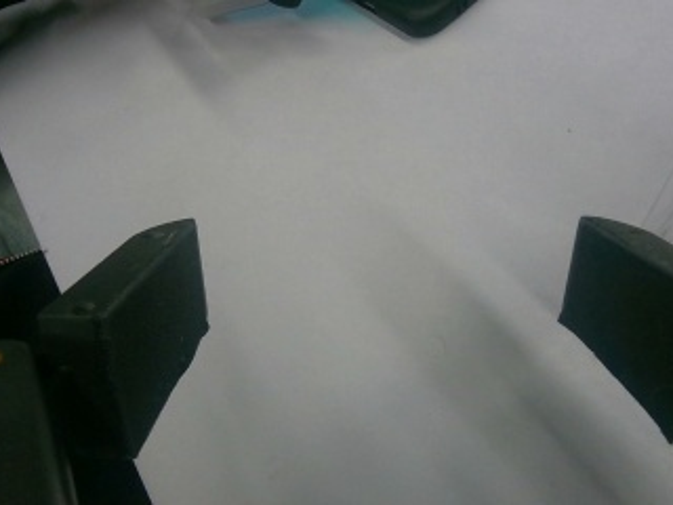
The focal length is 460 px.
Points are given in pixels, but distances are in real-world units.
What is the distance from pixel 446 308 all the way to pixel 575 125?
0.263 feet

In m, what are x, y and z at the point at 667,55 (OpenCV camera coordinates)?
(0.118, -0.070, 0.157)

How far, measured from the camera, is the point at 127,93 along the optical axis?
0.800 ft

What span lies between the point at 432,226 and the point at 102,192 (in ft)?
0.511

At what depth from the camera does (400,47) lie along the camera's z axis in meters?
0.199

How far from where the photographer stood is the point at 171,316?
0.086 meters

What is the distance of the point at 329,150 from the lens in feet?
0.610

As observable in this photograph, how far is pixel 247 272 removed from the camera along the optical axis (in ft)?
0.568

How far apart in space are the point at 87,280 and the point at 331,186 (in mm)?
113

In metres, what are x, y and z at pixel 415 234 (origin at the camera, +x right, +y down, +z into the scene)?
(0.027, -0.006, 0.158)

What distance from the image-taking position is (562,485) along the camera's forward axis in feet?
0.376

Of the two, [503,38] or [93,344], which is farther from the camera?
[503,38]

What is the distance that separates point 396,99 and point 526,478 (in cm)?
14.2

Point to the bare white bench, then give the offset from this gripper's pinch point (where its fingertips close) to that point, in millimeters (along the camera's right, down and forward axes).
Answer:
(381, 190), offset (4, -30, 58)

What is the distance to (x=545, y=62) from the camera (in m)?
0.172

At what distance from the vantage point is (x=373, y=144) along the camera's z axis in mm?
181

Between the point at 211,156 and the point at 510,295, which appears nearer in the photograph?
the point at 510,295

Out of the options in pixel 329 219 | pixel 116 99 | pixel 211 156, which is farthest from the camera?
pixel 116 99
